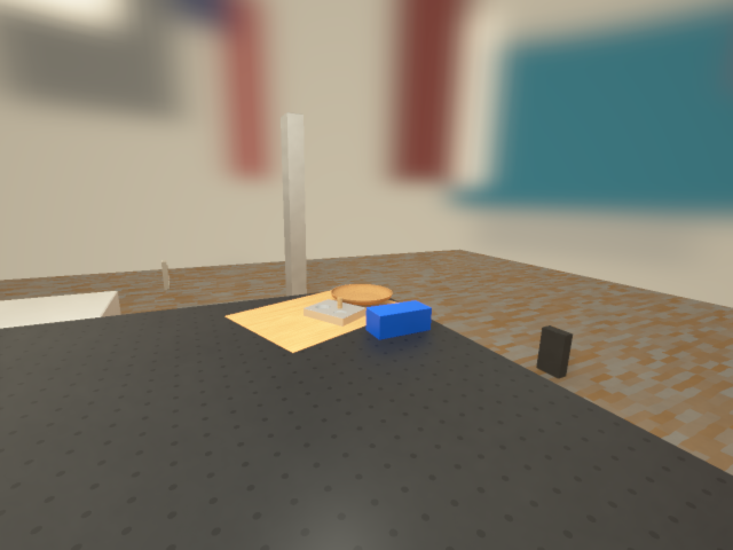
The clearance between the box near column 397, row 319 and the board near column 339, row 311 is 2 inches.
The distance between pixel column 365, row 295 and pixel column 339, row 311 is 8 inches.
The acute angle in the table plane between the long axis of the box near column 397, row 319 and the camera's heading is 62 deg.
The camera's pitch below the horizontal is 13 deg.
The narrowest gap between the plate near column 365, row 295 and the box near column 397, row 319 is 5 inches.
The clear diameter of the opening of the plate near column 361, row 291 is 7 inches.
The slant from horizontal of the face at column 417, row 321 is 90 deg.
